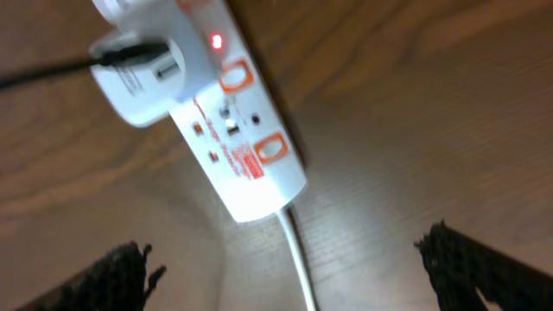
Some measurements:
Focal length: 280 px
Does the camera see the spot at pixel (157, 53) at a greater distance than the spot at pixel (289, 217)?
No.
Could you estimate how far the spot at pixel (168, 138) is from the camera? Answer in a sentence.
The camera is 22.4 centimeters from the spot at pixel (168, 138).
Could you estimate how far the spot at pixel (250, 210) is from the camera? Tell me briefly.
About 21.2 centimeters from the camera.
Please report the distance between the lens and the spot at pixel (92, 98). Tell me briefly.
Close to 21.7 centimeters.
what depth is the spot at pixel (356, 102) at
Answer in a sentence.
It's about 20.3 centimeters away.
